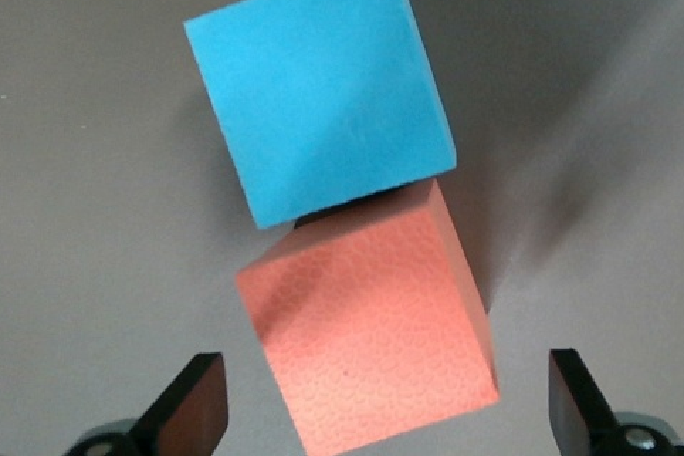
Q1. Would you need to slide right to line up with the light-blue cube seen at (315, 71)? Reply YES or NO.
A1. NO.

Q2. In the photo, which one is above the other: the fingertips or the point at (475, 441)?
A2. The fingertips.

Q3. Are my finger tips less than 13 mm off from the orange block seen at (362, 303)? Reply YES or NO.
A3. NO.

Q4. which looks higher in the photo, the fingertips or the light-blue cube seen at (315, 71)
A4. The light-blue cube seen at (315, 71).

